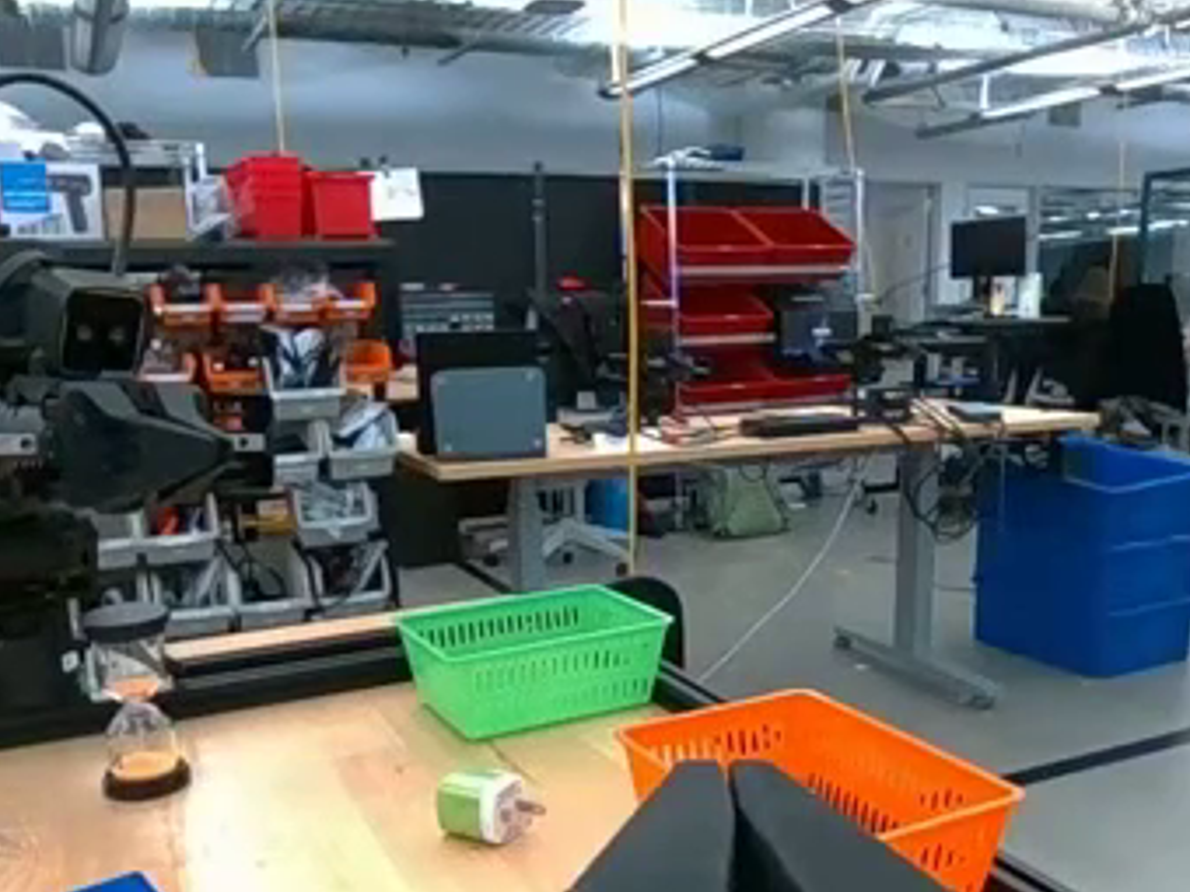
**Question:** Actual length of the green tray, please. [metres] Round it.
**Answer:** 0.15 m

